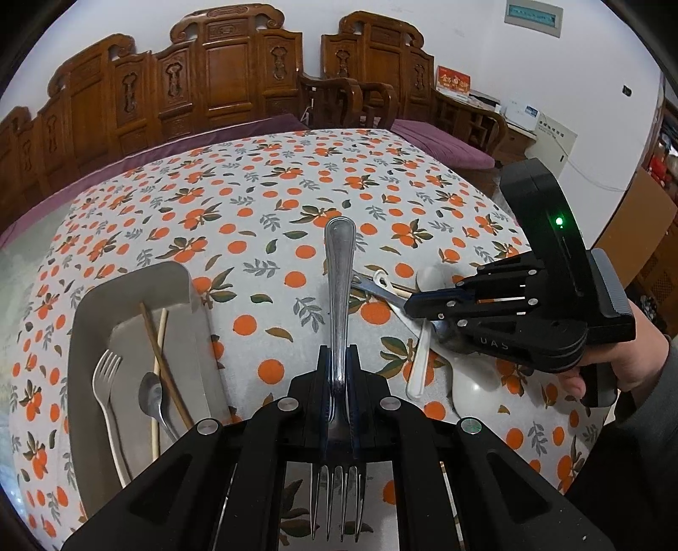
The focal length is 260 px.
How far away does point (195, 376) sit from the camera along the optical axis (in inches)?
6.96

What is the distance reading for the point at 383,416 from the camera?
7.5 cm

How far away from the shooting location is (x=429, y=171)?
0.470m

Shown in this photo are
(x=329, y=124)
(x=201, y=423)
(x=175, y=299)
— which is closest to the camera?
(x=201, y=423)

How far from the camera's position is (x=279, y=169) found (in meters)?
0.407

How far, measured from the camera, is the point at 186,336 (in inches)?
7.72

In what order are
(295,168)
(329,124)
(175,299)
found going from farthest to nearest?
(329,124) → (295,168) → (175,299)

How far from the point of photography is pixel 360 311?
236 mm

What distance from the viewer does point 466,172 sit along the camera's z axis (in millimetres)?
926

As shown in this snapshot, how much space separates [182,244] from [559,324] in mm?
359

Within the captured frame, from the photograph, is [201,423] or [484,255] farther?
[484,255]

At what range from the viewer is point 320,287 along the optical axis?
0.818 ft

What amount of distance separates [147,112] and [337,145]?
0.972 metres

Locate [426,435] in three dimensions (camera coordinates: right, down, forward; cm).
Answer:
(2.5, 4.2, 6.4)

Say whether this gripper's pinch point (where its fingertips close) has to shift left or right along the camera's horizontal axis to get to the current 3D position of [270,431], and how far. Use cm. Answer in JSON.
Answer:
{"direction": "left", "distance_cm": 2.0}

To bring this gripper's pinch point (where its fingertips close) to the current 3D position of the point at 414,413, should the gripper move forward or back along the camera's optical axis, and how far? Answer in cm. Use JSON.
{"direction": "back", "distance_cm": 5.6}

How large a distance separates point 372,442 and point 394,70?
1.600 m

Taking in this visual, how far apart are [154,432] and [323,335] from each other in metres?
0.165

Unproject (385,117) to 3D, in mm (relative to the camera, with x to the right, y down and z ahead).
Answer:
(150, -545, 694)

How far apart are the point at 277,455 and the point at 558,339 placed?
138 mm

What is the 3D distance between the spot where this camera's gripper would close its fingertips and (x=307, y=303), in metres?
0.111

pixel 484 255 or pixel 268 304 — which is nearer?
pixel 268 304

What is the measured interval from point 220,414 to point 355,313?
0.144m

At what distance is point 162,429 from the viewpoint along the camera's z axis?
0.470 ft

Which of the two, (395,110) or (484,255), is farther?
(395,110)

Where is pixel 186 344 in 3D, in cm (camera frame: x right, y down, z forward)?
(-13.0, 4.8, 19.2)

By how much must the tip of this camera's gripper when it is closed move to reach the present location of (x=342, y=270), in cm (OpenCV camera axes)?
(0.2, -4.5, 2.1)
